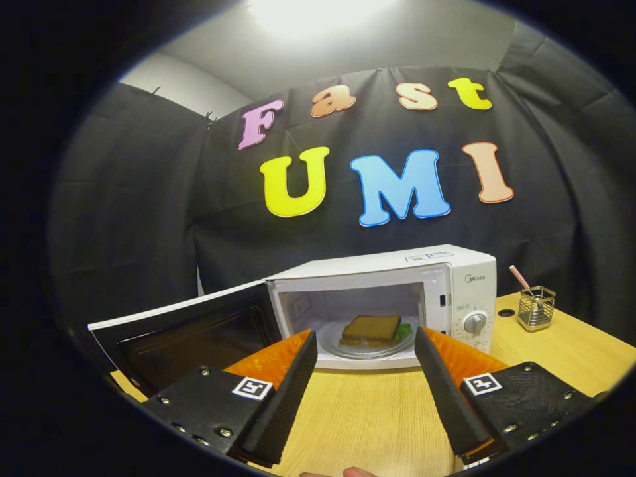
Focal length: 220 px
[request] What's the camera's distance to the white microwave at 399,298?
A. 0.522 m
B. 1.116 m
[reply] A.
[request] What's the depth of the striped straw at 519,275 in this frame?
A. 1.328 m
B. 0.678 m
C. 0.346 m
[reply] C.
[request] which one is more distant pixel 348,222 or pixel 444,246
A. pixel 444,246
B. pixel 348,222
[reply] B.
[request] For this image, is pixel 275,200 less than 2 m away from the camera?
A. No
B. Yes
[reply] B.
[request] In this picture, how far from the camera is pixel 255,253?
A. 3.254 m
B. 0.915 m
C. 6.137 m
D. 1.725 m
[reply] B.
[request] How far does the striped straw at 519,275 sit from the white microwave at 399,298?
A. 0.071 m
B. 0.153 m
C. 0.328 m
D. 0.033 m
[reply] C.
[request] Judging from the image, how far is pixel 388,205 from pixel 444,246?
A. 0.218 m
B. 0.311 m
[reply] B.
[request] Depth estimate for pixel 388,205, please.
A. 0.731 m
B. 0.438 m
C. 1.220 m
[reply] A.
